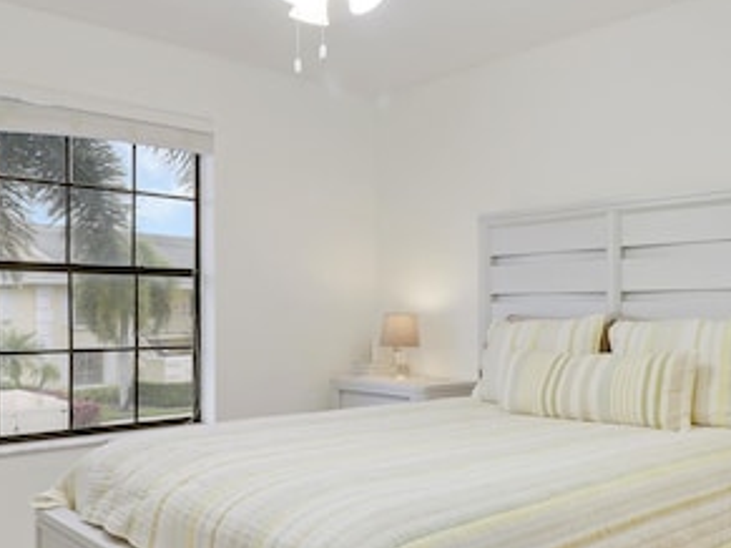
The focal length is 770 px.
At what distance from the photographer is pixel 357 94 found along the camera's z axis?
482cm

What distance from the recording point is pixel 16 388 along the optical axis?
3666 millimetres

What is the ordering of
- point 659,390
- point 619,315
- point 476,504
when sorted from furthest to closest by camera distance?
point 619,315, point 659,390, point 476,504

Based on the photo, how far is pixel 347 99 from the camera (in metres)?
4.81

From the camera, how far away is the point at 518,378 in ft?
10.4

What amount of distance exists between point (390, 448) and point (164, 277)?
7.15 feet

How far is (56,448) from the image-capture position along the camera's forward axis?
3.62 meters

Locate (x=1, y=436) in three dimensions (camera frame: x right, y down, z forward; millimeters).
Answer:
(-1650, 751, 3619)

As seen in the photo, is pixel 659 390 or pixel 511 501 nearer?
pixel 511 501

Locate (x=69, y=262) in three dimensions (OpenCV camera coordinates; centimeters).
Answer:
(-139, -4, 379)

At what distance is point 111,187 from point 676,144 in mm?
2707

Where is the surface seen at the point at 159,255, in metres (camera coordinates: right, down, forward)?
(-1.05, -0.09, 4.10)

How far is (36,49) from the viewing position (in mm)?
3622

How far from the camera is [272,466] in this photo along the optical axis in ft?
6.62

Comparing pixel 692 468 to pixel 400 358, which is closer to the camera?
pixel 692 468

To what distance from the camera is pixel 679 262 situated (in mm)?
3168

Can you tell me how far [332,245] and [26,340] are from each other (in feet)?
5.76

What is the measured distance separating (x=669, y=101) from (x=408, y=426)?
1.88 metres

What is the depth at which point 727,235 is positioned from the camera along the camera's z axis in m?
3.03

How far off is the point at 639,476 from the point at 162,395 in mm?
2731

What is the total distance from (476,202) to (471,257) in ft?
1.00

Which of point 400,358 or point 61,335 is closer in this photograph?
point 61,335

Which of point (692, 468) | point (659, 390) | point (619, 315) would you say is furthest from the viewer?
point (619, 315)
